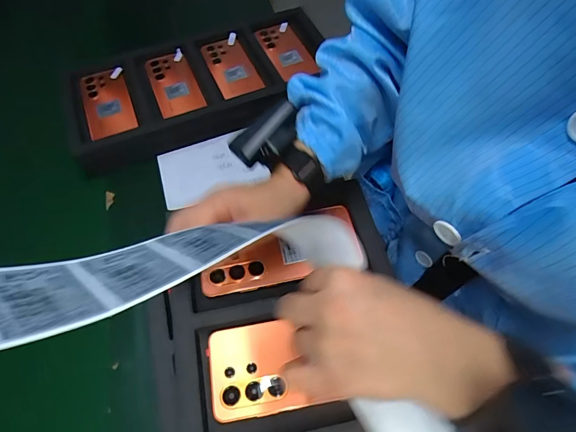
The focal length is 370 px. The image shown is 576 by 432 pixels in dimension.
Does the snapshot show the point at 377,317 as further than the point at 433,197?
No

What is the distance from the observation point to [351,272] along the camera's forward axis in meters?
0.228

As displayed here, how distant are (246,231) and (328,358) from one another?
0.088 meters

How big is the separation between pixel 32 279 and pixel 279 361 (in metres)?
0.247

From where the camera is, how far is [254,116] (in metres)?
0.674

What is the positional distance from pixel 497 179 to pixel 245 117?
51.5 centimetres

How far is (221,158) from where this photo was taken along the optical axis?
653 mm

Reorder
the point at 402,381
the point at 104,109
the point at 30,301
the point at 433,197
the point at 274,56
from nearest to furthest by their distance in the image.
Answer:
the point at 30,301
the point at 402,381
the point at 433,197
the point at 104,109
the point at 274,56

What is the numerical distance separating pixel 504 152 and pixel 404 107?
75mm

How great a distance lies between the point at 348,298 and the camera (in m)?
0.217

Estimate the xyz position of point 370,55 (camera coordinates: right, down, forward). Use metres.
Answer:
(0.072, -0.141, 0.328)

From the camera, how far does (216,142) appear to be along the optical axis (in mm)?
672

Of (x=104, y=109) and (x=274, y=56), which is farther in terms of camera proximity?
(x=274, y=56)

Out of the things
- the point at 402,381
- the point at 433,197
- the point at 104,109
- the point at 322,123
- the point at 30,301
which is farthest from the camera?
the point at 104,109

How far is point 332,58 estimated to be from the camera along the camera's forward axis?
349 mm

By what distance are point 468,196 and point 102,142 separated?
56.0 centimetres

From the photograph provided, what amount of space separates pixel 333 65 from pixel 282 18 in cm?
49.6

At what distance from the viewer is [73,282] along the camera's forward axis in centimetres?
14.7

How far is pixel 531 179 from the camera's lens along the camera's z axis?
211mm

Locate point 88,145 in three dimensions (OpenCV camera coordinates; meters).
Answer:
(-0.317, -0.112, 0.594)

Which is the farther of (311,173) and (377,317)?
(311,173)

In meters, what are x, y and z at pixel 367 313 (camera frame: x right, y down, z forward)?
(0.045, 0.055, 0.212)

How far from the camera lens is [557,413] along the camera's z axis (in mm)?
153
